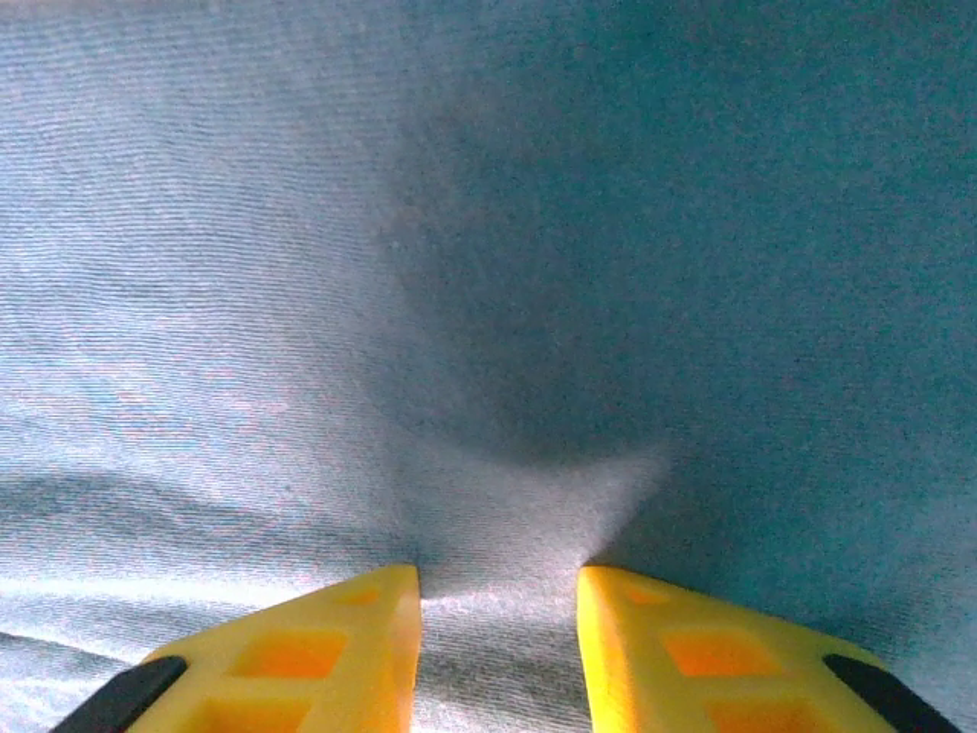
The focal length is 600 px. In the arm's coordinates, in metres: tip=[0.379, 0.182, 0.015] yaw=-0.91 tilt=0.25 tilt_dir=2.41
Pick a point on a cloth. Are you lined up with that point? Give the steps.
Cloth: pixel (499, 297)
Where the gripper would land: (504, 577)
Gap right in the image ≈ 0.000 m
Gap up in the image ≈ 0.048 m
Image right, in the arm's axes = (cos(yaw), sin(yaw)) = (cos(-0.91), sin(-0.91)) = (0.614, -0.790)
Image up, in the arm's axes = (-sin(yaw), cos(yaw)) = (0.790, 0.614)
Move = gap right * image right + gap up * image up = 0.000 * (0.614, -0.790) + 0.048 * (0.790, 0.614) = (0.038, 0.029) m
New position = tip + move = (0.379, 0.182) + (0.038, 0.029) = (0.417, 0.211) m
Length of the move = sqrt(0.038^2 + 0.029^2) = 0.048 m
Lined up (within 0.02 m)? 0.048 >= 0.02, so no
